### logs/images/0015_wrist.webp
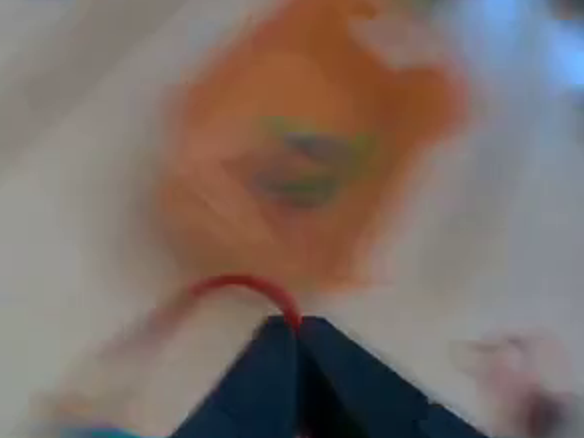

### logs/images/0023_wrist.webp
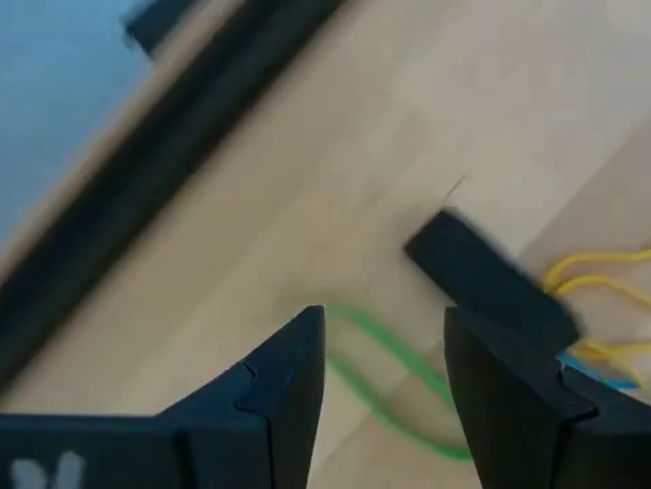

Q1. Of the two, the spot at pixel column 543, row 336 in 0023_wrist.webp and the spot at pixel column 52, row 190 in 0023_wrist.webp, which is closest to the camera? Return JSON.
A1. {"result": "spot at pixel column 543, row 336 in 0023_wrist.webp"}

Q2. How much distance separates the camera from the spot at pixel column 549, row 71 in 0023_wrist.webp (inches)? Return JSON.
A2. {"result_in": 5.6}

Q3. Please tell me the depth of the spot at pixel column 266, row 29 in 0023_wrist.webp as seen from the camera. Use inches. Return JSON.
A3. {"result_in": 5.6}

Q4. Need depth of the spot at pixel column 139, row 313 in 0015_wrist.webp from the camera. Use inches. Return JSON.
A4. {"result_in": 13.5}

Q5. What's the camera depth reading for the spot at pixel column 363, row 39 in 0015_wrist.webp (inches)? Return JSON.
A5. {"result_in": 18.4}

